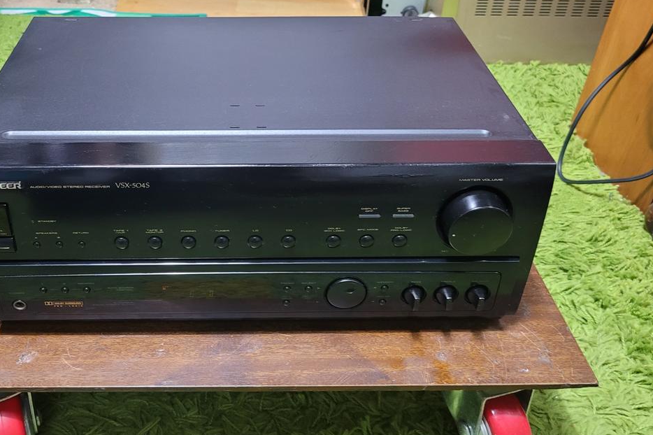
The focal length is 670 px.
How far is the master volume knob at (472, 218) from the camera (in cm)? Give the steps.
Endpoints: (439, 222), (513, 222)
Actual span ≈ 5.2 cm
Span in the image = 513 − 439 = 74 px
Distance from the camera = focal length × actual span / span in the image = 670 × 5.2 / 74 = 47.1 cm
